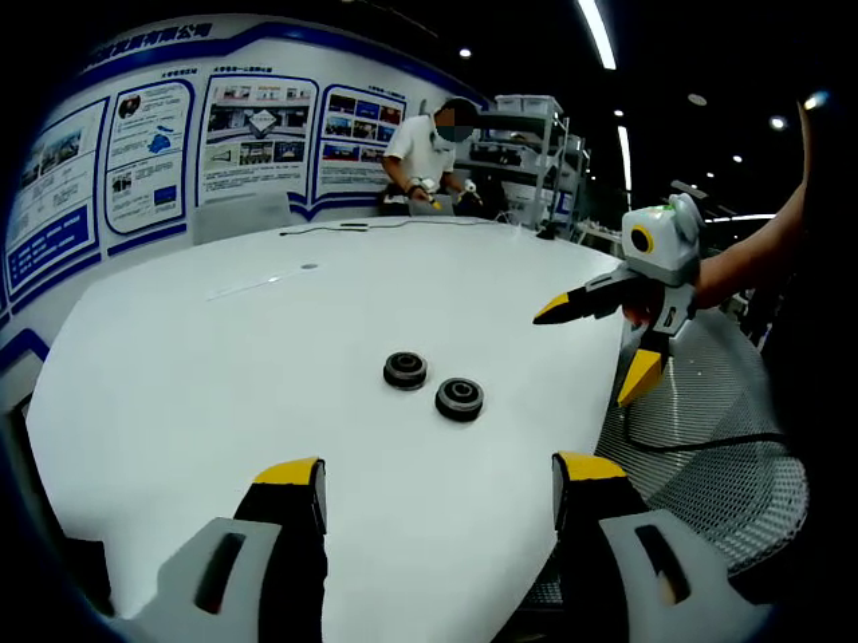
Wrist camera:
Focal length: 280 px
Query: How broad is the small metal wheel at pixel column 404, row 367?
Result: About 41 mm across.
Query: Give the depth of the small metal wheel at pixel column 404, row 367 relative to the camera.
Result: Close to 276 mm.
